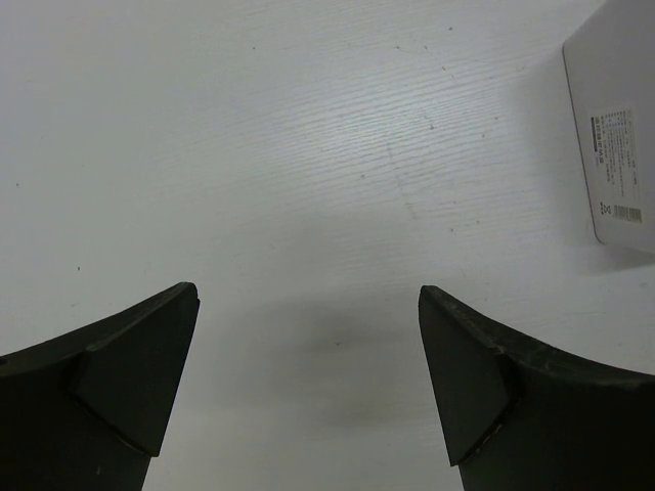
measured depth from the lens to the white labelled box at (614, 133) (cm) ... 22.8
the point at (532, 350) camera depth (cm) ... 8.4
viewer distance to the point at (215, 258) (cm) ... 30.9
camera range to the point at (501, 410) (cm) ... 8.0
